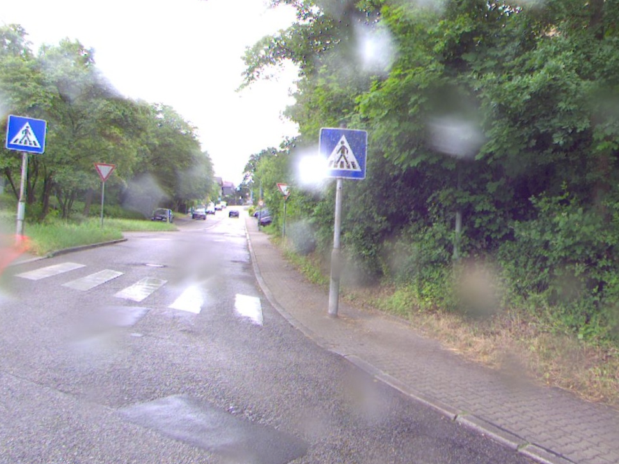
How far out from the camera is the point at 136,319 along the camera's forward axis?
941 cm

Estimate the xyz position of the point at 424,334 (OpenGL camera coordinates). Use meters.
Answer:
(1.78, -1.53, -9.59)

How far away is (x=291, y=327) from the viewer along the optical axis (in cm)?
1004

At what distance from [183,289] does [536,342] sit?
769 cm

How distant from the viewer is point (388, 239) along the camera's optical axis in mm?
14487

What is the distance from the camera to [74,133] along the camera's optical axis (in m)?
21.8

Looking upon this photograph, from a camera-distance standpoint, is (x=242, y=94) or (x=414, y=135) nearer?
(x=414, y=135)

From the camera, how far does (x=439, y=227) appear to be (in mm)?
11019

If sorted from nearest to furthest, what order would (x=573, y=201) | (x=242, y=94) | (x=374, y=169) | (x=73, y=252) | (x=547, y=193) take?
(x=573, y=201)
(x=547, y=193)
(x=374, y=169)
(x=73, y=252)
(x=242, y=94)

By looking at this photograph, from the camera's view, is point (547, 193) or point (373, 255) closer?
point (547, 193)

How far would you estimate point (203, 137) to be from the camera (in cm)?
7603

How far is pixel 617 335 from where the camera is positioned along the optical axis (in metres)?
7.58

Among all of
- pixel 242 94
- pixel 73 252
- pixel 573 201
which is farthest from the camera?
pixel 242 94

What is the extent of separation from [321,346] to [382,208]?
15.6 feet

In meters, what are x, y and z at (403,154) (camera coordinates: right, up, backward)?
(1.51, 1.17, -9.91)

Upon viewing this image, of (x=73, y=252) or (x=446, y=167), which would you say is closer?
(x=446, y=167)

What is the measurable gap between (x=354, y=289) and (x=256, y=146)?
17222 millimetres

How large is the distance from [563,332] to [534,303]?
734 millimetres

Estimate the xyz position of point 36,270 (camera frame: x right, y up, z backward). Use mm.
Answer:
(-5523, -781, -14076)

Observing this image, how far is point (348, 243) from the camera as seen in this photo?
14.5 meters

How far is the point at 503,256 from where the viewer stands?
10.5m

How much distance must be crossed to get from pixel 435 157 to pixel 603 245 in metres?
3.03

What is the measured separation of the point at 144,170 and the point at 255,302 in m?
56.7
